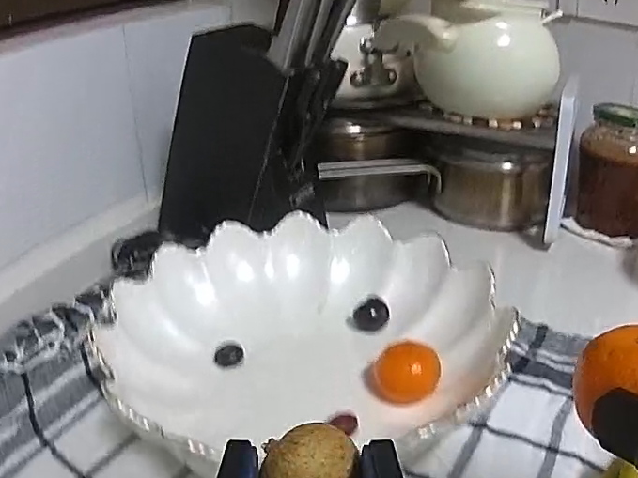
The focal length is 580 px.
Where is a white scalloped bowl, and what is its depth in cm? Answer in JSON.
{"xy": [280, 293], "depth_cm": 48.6}
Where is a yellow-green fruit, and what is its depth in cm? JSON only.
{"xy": [306, 475], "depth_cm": 11.6}
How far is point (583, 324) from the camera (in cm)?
47.3
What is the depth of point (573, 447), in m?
0.351
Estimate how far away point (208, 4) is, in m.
0.639
